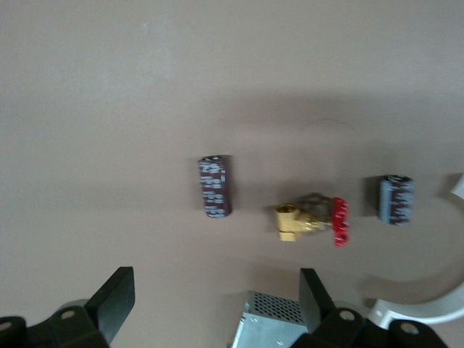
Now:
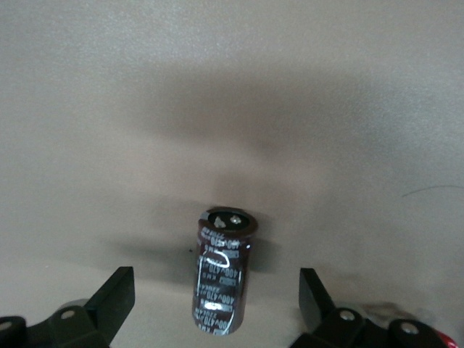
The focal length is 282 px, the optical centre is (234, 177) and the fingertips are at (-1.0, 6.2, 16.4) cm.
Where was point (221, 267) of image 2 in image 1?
[211, 179]
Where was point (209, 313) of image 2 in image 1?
[212, 207]
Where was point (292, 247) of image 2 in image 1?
[250, 171]
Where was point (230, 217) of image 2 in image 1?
[212, 157]
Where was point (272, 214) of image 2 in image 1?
[234, 154]
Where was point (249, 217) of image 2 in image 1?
[222, 156]
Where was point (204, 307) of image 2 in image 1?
[208, 203]
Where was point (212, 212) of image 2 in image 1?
[203, 157]
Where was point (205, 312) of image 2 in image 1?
[210, 207]
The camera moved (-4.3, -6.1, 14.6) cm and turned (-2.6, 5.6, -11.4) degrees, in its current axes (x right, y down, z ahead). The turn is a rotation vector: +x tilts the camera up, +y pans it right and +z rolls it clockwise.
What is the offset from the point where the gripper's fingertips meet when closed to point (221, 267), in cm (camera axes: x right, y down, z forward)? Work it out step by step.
Match in image 1: (211, 179)
Lens distortion: small
Without the rotation = (211, 179) rotated by (2.6, -5.6, 11.4) degrees = (184, 159)
Parallax in y = 159 - 267 = -108 px
Pixels from centre = 159 - 177 = -18 px
Depth = (focal length * move down - pixels from centre * move ahead) / parallax = (282 * (-6.1) - (-18) * 14.6) / (-108) = (-1720.2 - (-262.8)) / (-108) = -1457.4 / (-108) = 13.5 cm
Right of the camera = (x - centre x) * depth / focal length = (221 - 234) * 13.5 / 282 = -0.6 cm
Down from the camera = (y - centre y) * depth / focal length = (267 - 177) * 13.5 / 282 = 4.3 cm
Offset = (right, down, depth) - fingertips = (-0.6, 4.3, 13.5) - (-1.0, 6.2, 16.4) = (0.4, -1.9, -2.9) cm
Would the fingertips close on that exact spot? no
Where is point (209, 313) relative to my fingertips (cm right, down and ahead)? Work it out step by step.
Match in image 1: (212, 207)
Lens distortion: small
Without the rotation = (212, 207) rotated by (2.6, -5.6, 11.4) degrees = (180, 187)
Parallax in y = 187 - 313 = -126 px
Pixels from centre = 187 - 177 = 10 px
Depth = (focal length * move down - pixels from centre * move ahead) / parallax = (282 * (-6.1) - 10 * 14.6) / (-126) = (-1720.2 - 146) / (-126) = -1866.2 / (-126) = 14.8 cm
Right of the camera = (x - centre x) * depth / focal length = (209 - 234) * 14.8 / 282 = -1.3 cm
Down from the camera = (y - centre y) * depth / focal length = (313 - 177) * 14.8 / 282 = 7.1 cm
Offset = (right, down, depth) - fingertips = (-1.3, 7.1, 14.8) - (-1.0, 6.2, 16.4) = (-0.3, 0.9, -1.6) cm
Would the fingertips close on that exact spot? yes
